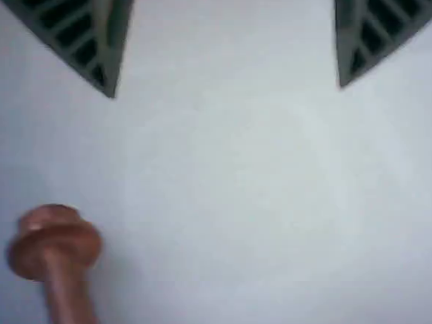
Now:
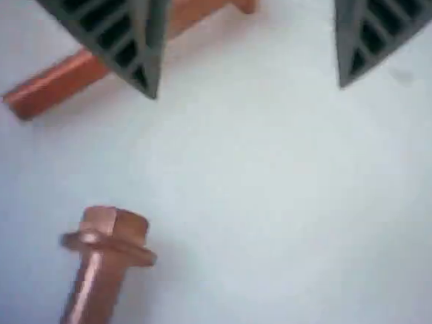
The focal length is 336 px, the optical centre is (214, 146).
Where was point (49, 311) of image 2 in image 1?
out of view
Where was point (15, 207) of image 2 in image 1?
out of view
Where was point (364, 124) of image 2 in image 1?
[245, 43]
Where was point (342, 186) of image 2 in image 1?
[220, 111]
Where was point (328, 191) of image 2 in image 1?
[205, 114]
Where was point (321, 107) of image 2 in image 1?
[202, 12]
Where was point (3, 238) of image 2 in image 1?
out of view
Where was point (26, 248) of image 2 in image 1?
out of view
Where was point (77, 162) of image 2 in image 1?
out of view
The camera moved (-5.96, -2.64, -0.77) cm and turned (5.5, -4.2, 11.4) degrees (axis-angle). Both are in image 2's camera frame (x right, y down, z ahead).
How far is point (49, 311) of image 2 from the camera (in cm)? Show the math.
In image 1: out of view, so can't triangulate
Estimated depth ~ 24.7 cm
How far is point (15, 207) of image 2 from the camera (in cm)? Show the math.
In image 1: out of view, so can't triangulate
Estimated depth ~ 20.1 cm
